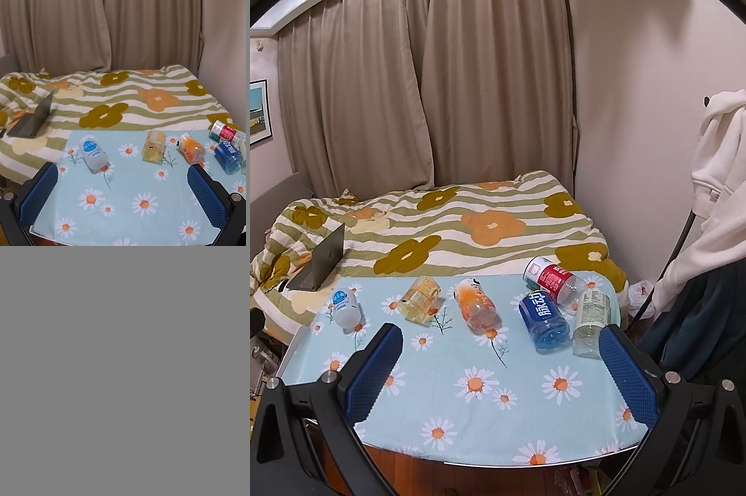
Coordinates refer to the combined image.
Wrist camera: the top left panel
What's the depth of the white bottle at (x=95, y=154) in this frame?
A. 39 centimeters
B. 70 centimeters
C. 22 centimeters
A.
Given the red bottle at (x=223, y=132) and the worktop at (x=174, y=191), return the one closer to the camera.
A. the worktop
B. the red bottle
A.
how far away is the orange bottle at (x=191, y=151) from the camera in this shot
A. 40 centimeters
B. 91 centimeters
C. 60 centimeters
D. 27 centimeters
A.
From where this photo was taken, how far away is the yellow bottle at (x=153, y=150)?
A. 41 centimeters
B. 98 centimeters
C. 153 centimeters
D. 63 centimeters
A.
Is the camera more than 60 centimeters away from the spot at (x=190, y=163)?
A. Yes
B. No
B.
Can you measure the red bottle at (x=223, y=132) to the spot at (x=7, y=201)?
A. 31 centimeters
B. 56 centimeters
B.
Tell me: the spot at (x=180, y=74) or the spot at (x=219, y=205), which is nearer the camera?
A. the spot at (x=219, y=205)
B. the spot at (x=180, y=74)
A.
